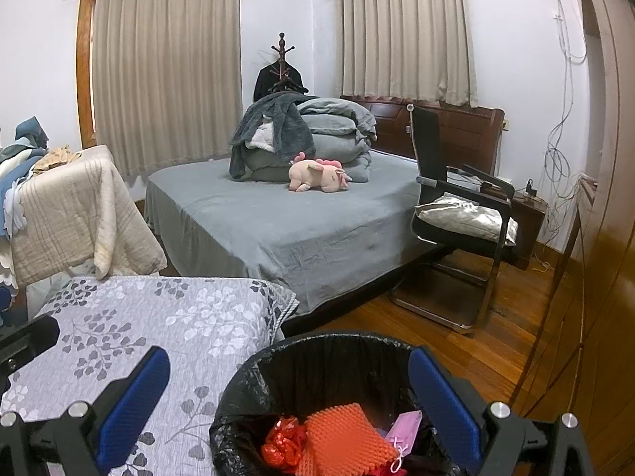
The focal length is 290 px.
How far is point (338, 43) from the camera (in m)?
2.386
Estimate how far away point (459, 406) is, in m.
0.073
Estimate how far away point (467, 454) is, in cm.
6.2
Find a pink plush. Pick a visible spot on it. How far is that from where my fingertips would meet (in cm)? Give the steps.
Where the fingertips would meet: pixel (292, 349), depth ≈ 12.9 cm
Pink plush: pixel (326, 175), depth ≈ 134.1 cm
Ahead = object depth - fingertip depth = 134.1 - 12.9 = 121.2 cm
Right of the fingertips ≈ 17.5 cm
Down from the fingertips ≈ -48.6 cm
Distance = sqrt(ahead^2 + right^2 + down^2) = sqrt(121.2^2 + 17.5^2 + (-48.6)^2) = 131.7 cm
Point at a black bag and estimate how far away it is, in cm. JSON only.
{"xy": [300, 376], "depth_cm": 45.6}
